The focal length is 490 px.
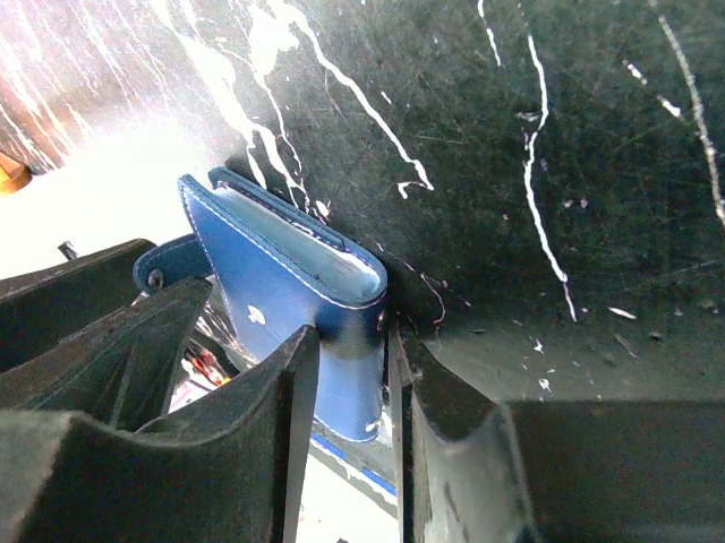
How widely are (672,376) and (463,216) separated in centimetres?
4.9

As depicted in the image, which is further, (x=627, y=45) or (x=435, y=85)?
(x=435, y=85)

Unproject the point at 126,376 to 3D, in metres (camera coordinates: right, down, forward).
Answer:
(-0.080, 0.036, 0.168)

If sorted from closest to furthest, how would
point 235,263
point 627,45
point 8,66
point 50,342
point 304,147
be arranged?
point 627,45 < point 304,147 < point 235,263 < point 50,342 < point 8,66

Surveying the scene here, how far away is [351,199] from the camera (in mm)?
123

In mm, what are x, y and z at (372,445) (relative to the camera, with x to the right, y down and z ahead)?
(5, 96, 268)

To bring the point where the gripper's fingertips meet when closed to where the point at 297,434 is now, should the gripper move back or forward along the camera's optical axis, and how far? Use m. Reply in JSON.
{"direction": "back", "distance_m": 0.043}

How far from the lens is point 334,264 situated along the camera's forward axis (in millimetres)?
133

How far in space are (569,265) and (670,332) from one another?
0.066 feet

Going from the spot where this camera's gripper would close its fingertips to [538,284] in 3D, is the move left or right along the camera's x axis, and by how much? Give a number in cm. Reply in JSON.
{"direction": "right", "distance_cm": 3.9}

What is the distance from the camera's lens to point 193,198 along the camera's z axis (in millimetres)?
149

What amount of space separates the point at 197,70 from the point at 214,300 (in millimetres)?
176

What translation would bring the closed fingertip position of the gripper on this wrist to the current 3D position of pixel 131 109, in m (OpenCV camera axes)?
(-0.082, -0.080, 0.036)

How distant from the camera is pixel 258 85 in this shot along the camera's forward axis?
0.391ft

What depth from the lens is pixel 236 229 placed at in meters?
0.14

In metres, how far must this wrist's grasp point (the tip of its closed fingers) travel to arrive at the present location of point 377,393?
0.03

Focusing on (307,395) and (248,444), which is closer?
(248,444)

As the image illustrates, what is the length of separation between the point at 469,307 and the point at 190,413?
2.65 inches

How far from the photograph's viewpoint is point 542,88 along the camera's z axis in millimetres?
71

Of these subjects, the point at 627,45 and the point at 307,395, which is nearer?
the point at 627,45

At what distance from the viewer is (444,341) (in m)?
0.14

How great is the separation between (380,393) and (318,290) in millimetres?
57

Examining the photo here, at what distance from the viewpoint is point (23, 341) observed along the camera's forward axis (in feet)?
0.59

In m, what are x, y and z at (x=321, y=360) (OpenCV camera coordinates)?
(-0.013, 0.029, 0.159)

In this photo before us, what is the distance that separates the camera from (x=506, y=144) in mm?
81

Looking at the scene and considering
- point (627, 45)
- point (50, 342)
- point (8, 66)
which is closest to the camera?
point (627, 45)

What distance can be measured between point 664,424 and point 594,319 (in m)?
0.07
